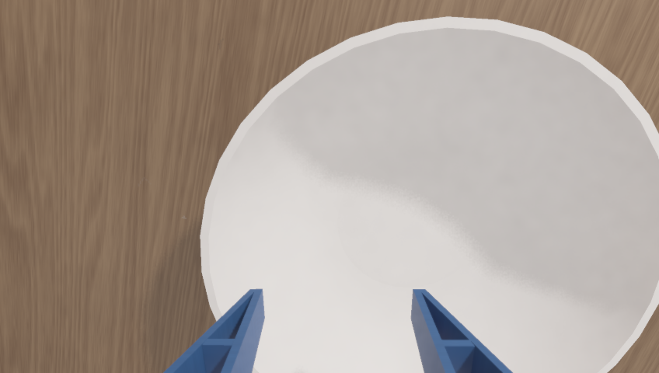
wrist frame vert delta from the gripper's centerline to point <644, 133> ... Up by 5 cm
fingertip approach offset of the bowl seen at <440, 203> ... 7 cm
L/R of the bowl w.r.t. gripper ... Right
gap fingertips point <271, 281> ... 6 cm
tool tip to point <624, 221> ... 11 cm
lateral correction for point <644, 133> ... Right
